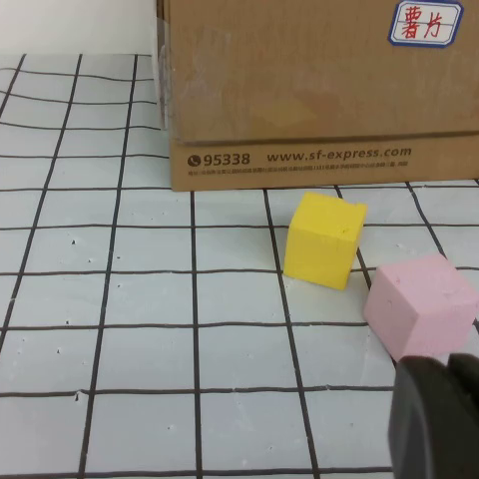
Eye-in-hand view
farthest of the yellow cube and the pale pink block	The yellow cube.
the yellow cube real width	4 cm.
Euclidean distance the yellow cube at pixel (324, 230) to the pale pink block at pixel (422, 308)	7 cm.
